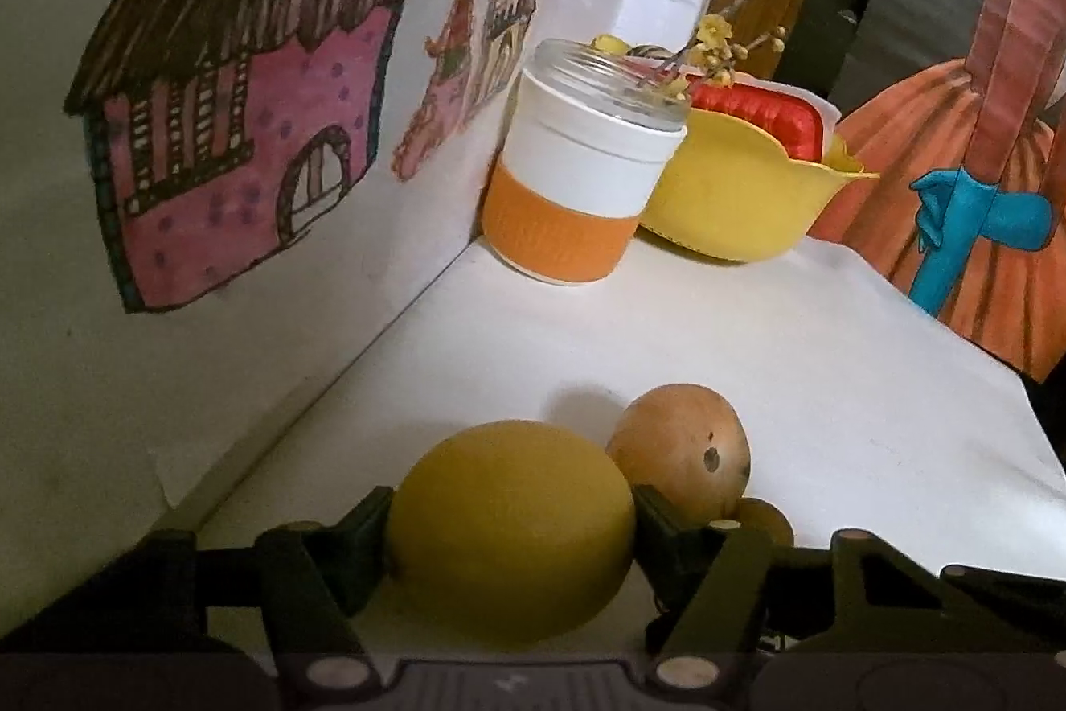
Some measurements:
If the robot picked up the large yellow fruit located at (514, 521), which horizontal direction would it need to carry it to reach the round tan fruit located at (678, 441)?
A: right
B: left
A

Given that the yellow bowl located at (732, 198) won't move, must the large yellow fruit located at (514, 521) go left or right to reach it?
A: left
B: right
B

In the image, should the yellow bowl located at (732, 198) move up or down to reach the large yellow fruit located at (514, 521)?
A: up
B: down
B

Looking at the large yellow fruit located at (514, 521), would the yellow bowl located at (732, 198) have to come closer to the camera or go farther from it to end up there?
A: closer
B: farther
A

Taking the yellow bowl located at (732, 198) as the reference, is the round tan fruit located at (678, 441) closer or farther from the camera's point of view?
A: closer
B: farther
A

In this gripper camera view, is the large yellow fruit located at (514, 521) too wide to fit between fingers that open to 3 cm?
A: No
B: Yes
B

To get the round tan fruit located at (678, 441) to the yellow bowl located at (732, 198), which way does it have to go in the frame: down or up?
A: down
B: up
B

